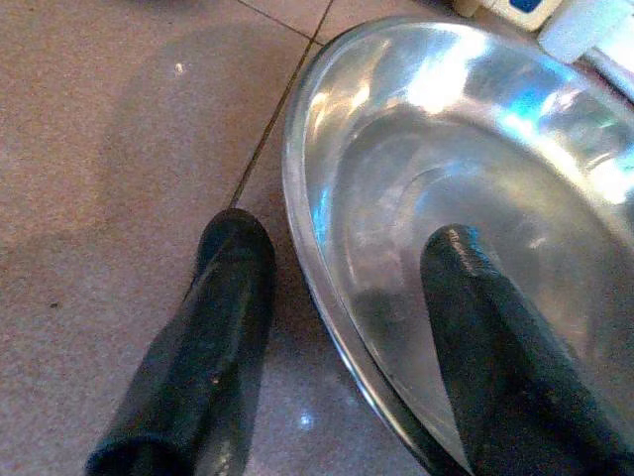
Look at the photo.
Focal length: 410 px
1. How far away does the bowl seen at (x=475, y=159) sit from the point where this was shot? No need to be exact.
Roughly 17 centimetres.
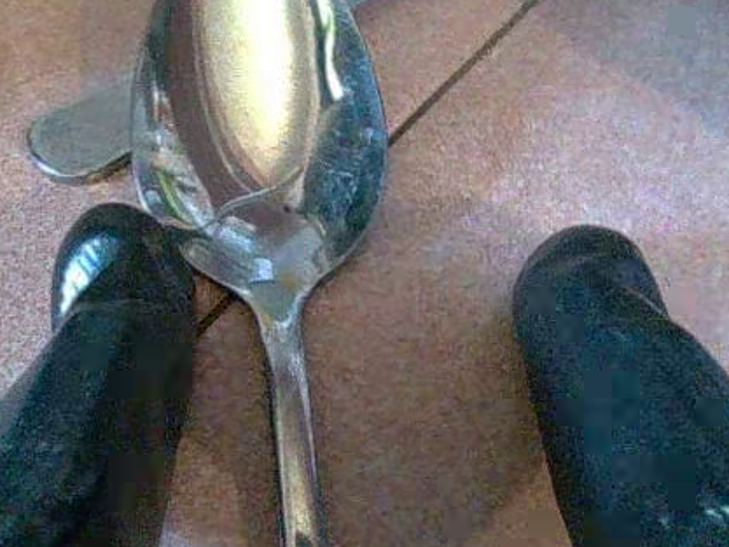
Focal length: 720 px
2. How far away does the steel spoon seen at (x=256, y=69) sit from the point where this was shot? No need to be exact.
Roughly 11 centimetres.
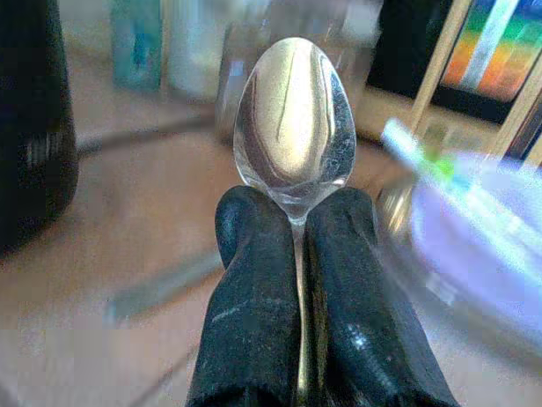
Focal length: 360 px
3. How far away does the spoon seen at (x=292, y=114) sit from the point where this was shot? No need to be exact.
Roughly 12 centimetres.
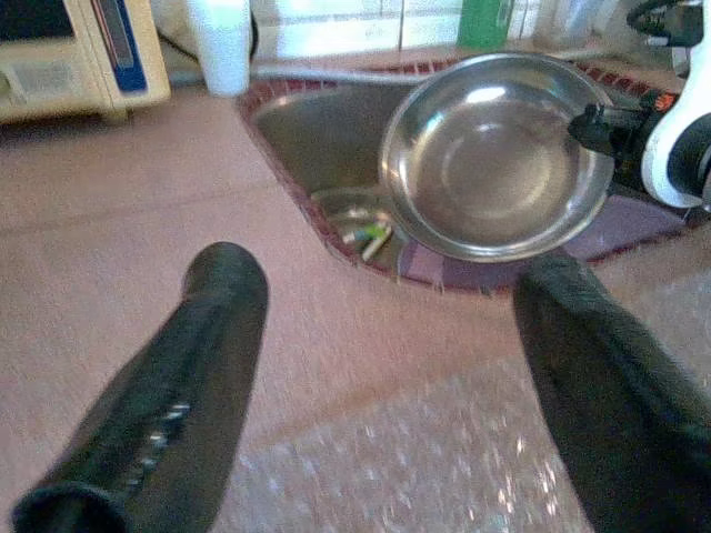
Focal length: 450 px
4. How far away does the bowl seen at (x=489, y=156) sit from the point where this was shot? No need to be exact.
Roughly 34 centimetres.
